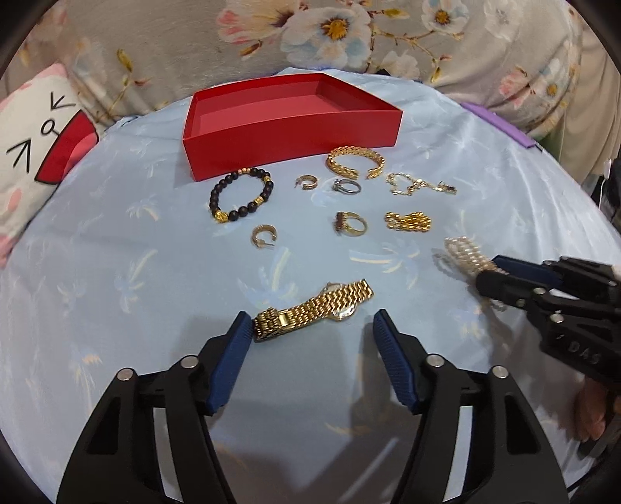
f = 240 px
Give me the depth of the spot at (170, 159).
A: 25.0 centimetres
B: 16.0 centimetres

A: 25.0 centimetres

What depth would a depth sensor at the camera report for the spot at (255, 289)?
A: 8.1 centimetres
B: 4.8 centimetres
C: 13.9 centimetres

C: 13.9 centimetres

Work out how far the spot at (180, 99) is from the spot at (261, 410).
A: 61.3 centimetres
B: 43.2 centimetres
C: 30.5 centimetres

A: 61.3 centimetres

